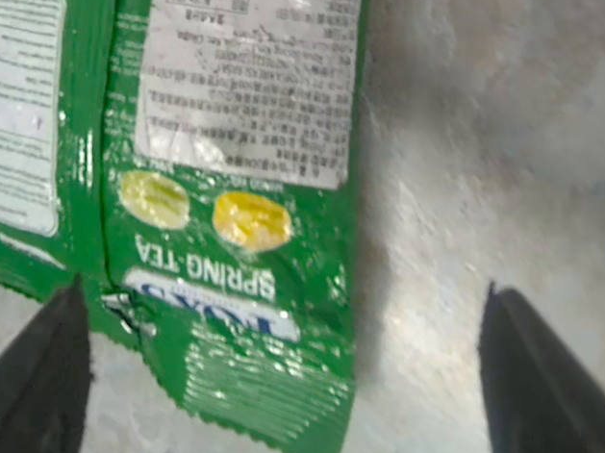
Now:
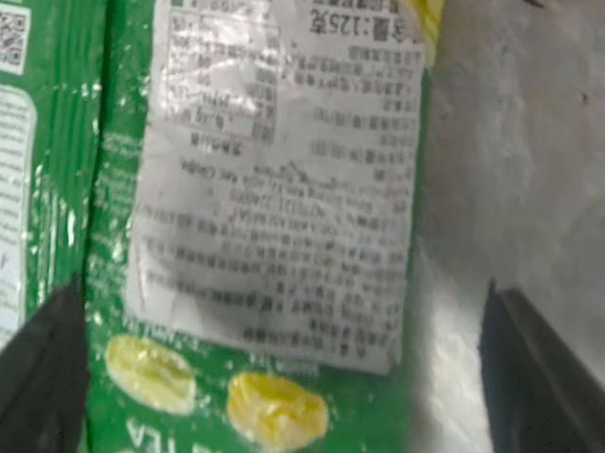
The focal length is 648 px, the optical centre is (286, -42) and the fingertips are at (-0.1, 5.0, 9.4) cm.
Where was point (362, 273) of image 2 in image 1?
[316, 111]
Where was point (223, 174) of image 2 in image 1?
[210, 39]
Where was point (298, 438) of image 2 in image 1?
[268, 241]
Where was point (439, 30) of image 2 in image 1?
out of view
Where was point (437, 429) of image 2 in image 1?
[382, 255]
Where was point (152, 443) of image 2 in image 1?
[156, 256]
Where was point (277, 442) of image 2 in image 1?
[251, 245]
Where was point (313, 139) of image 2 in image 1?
[277, 8]
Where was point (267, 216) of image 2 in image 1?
[243, 69]
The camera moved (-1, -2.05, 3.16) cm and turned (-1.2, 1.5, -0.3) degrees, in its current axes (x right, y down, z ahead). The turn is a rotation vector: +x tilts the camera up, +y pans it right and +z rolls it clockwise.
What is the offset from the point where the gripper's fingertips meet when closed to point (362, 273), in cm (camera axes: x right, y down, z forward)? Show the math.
Match in image 1: (316, 111)
Lens distortion: small
Without the rotation = (316, 111) rotated by (1.2, -1.5, 0.3) degrees = (298, 97)
Parallax in y = 97 - 273 = -176 px
Pixels from centre = 97 - (-42) = 139 px
Depth = (focal length * move down - pixels from centre * move ahead) / parallax = (648 * (-2.05) - 139 * 3.16) / (-176) = (-1328.4 - 439.24) / (-176) = -1767.64 / (-176) = 10.0 cm
Right of the camera ≈ 1.2 cm
Down from the camera ≈ 4.6 cm
Offset = (right, down, depth) - fingertips = (1.2, 4.6, 10.0) - (-0.1, 5.0, 9.4) = (1.3, -0.4, 0.6) cm
If I closed now, would that point be between the fingertips? maybe
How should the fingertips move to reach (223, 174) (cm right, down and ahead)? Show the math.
Match in image 1: (210, 39)
Lens distortion: small
Without the rotation = (210, 39) rotated by (1.2, -1.5, 0.3) degrees = (193, 25)
Parallax in y = 25 - 174 = -149 px
Pixels from centre = 25 - (-42) = 67 px
Depth = (focal length * move down - pixels from centre * move ahead) / parallax = (648 * (-2.05) - 67 * 3.16) / (-149) = (-1328.4 - 211.72) / (-149) = -1540.12 / (-149) = 10.3 cm
Right of the camera ≈ -1.0 cm
Down from the camera ≈ 3.2 cm
Offset = (right, down, depth) - fingertips = (-1.0, 3.2, 10.3) - (-0.1, 5.0, 9.4) = (-0.9, -1.8, 0.9) cm
If I closed now, would that point be between the fingertips? no
